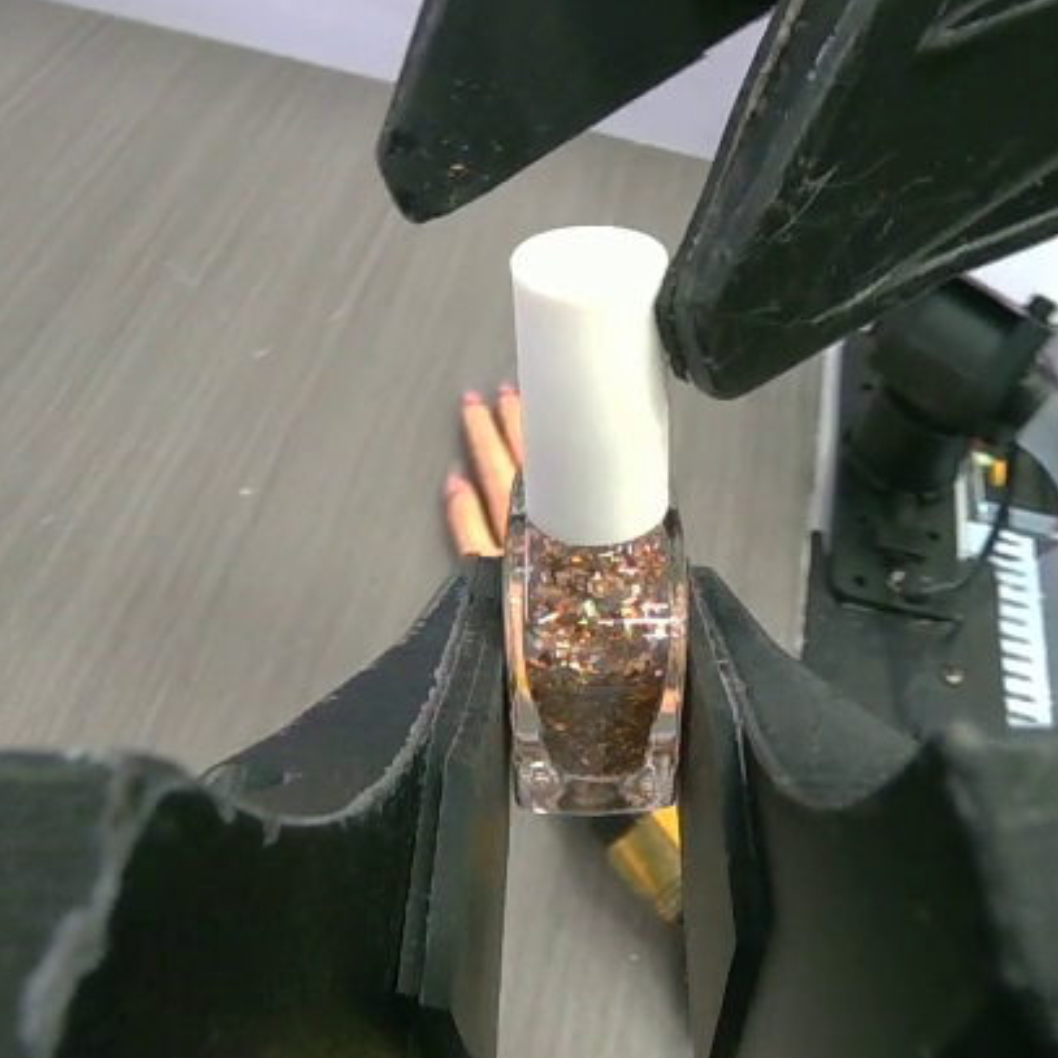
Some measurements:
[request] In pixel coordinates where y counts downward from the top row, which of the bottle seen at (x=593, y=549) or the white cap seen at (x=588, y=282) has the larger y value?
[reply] the bottle
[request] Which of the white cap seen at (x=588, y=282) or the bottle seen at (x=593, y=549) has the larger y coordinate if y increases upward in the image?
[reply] the white cap
